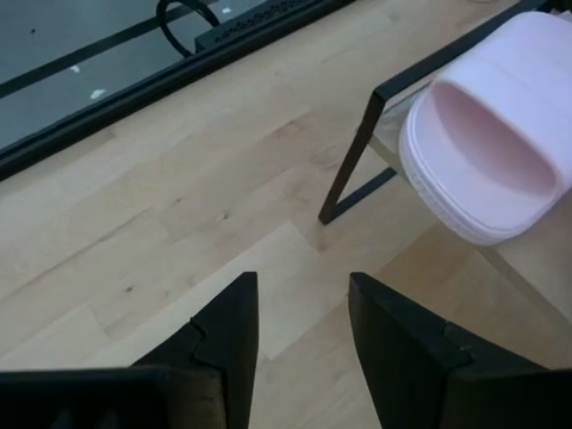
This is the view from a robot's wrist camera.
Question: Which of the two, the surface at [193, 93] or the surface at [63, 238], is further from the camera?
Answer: surface at [193, 93]

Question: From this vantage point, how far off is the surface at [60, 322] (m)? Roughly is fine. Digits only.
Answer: 0.32

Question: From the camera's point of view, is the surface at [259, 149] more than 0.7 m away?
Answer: no

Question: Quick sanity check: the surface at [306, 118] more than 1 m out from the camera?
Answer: no

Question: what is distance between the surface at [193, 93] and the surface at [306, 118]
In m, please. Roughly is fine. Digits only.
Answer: 0.13

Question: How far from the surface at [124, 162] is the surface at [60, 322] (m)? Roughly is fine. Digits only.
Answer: 0.17

